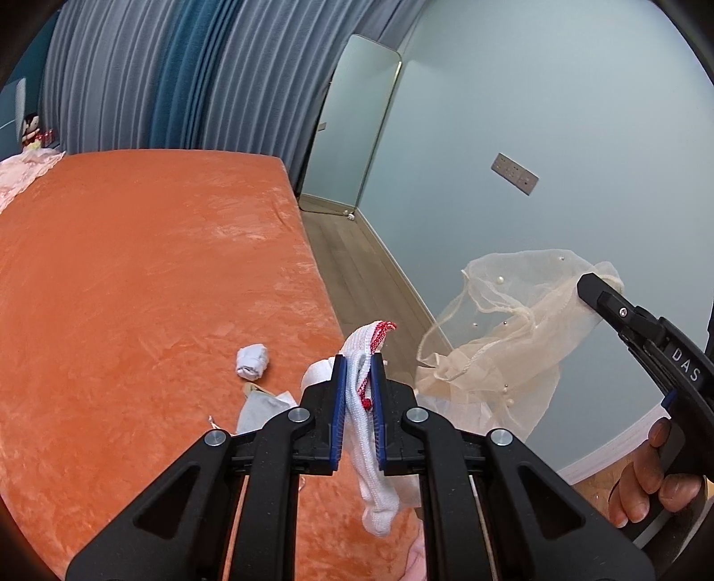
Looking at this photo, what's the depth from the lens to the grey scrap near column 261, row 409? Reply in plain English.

It's roughly 34.8 centimeters from the lens.

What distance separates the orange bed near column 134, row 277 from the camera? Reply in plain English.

The orange bed near column 134, row 277 sits about 46.6 centimeters away.

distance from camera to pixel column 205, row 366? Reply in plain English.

Maybe 40.7 centimeters.

